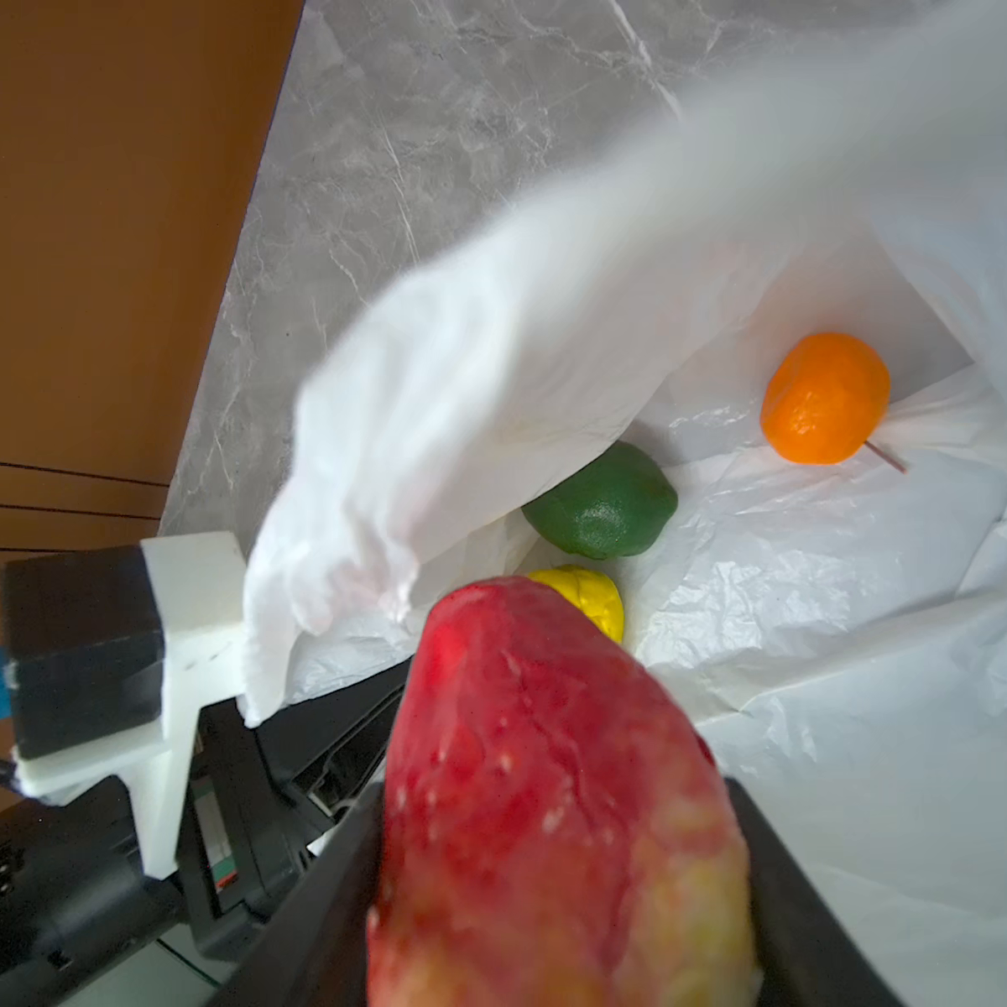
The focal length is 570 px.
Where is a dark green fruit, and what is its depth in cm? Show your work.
Position in the image: (600, 515)
Edges: (557, 547), (662, 474)
Span in pixels = sqrt((662 - 557)^2 + (547 - 474)^2) = 128 px
Physical span: about 7.2 cm
Distance from the camera = focal length * physical span / span in pixels = 570 * 7.2 / 128 = 32.1 cm
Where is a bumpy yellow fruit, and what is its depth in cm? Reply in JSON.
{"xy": [583, 581], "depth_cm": 33.2}
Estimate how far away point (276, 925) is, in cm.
6.6
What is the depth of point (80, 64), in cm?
47.3
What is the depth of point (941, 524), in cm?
27.4
